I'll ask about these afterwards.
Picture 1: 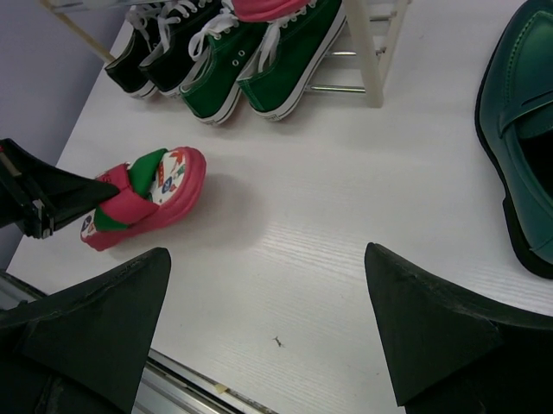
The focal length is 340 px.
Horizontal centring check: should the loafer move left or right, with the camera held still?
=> left
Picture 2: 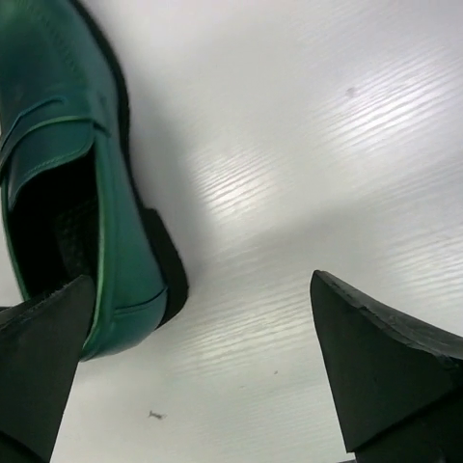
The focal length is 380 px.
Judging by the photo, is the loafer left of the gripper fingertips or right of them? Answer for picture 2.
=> left
